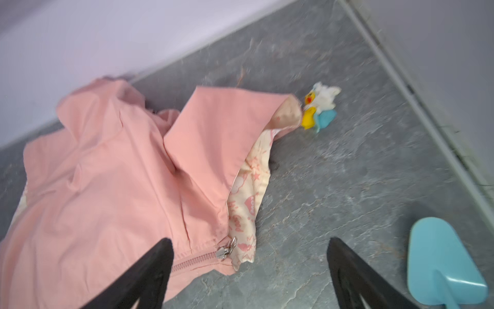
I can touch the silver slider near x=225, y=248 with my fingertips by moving 2.7 cm left, 10.9 cm down and 7.6 cm forward.
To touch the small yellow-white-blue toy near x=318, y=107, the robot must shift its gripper 10.2 cm right, 2.5 cm up and 18.7 cm forward.
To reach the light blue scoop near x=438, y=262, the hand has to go right.
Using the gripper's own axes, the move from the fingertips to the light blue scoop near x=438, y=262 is 21.5 cm right, 10.8 cm down and 5.7 cm forward.
